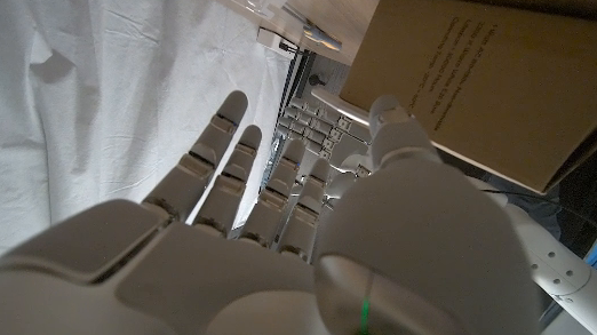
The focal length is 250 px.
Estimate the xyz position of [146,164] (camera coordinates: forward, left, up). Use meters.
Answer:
(0.728, 0.450, 0.009)

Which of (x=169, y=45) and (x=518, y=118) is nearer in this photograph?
(x=518, y=118)

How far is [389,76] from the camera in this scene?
201 millimetres

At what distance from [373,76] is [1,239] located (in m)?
0.826

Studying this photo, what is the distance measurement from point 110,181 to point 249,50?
57.6cm

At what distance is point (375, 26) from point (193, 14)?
644 millimetres

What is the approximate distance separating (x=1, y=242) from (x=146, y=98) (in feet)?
1.452

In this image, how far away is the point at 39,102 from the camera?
0.487 m

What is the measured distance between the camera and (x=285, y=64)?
3.490 feet

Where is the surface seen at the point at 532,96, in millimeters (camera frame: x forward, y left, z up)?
(151, -130, 36)

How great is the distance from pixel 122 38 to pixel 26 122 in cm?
25.9

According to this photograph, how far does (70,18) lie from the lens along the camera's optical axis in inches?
19.31

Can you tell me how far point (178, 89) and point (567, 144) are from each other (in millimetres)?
785

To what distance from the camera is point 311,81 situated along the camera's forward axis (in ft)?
7.562

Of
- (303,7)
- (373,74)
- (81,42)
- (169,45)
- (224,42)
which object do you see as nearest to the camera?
(373,74)

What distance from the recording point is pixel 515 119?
0.510 ft

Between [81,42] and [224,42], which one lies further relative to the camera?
[224,42]

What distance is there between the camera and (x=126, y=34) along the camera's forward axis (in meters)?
0.588

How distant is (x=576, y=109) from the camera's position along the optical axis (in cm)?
14.0

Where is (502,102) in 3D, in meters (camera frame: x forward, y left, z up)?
(0.159, -0.121, 0.035)

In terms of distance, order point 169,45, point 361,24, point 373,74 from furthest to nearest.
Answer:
point 169,45 → point 361,24 → point 373,74

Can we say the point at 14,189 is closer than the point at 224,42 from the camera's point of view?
Yes

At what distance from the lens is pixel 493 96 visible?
162 mm
